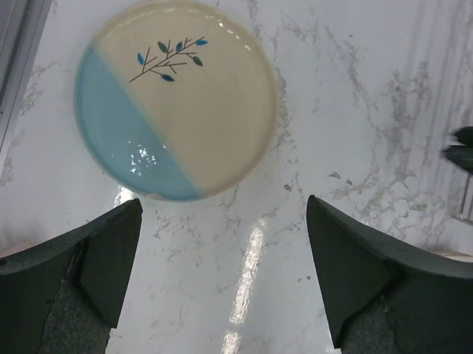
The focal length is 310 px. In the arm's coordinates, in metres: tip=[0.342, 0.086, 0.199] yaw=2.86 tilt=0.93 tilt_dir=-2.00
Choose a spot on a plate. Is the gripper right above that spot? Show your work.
Plate: pixel (177, 89)
Where the gripper would land: (192, 191)
Gap right in the image ≈ -0.017 m
Gap up in the image ≈ 0.108 m
Image right, in the arm's axes = (cos(yaw), sin(yaw)) = (cos(2.86), sin(2.86)) = (-0.961, 0.278)
Image up, in the arm's axes = (-sin(yaw), cos(yaw)) = (-0.278, -0.961)
Move = gap right × image right + gap up × image up = -0.017 × (-0.961, 0.278) + 0.108 × (-0.278, -0.961) = (-0.014, -0.109) m
Goal = tip + move = (0.342, 0.086) + (-0.014, -0.109) = (0.328, -0.023) m
Length of the move = √((-0.014)² + (-0.109)²) = 0.110 m
Lined up (within 0.02 m)? 0.110 ≥ 0.02, so no
